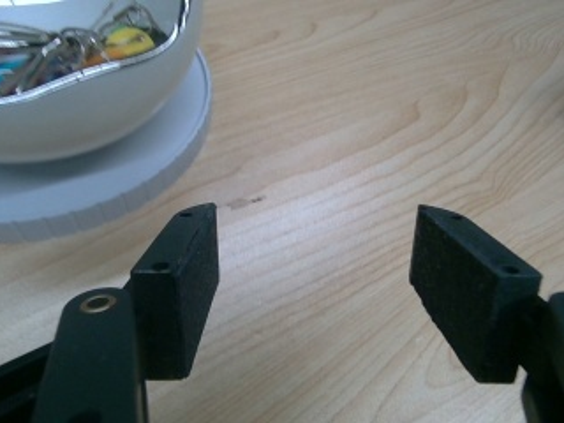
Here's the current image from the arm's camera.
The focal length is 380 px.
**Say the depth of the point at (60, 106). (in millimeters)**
about 113 millimeters

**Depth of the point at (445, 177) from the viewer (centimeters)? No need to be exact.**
about 22 centimeters

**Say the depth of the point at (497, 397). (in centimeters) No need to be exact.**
about 16 centimeters

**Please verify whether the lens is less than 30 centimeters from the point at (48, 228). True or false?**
true

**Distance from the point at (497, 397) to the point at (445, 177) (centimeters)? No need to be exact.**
about 12 centimeters

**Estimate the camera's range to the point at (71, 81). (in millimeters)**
about 110 millimeters

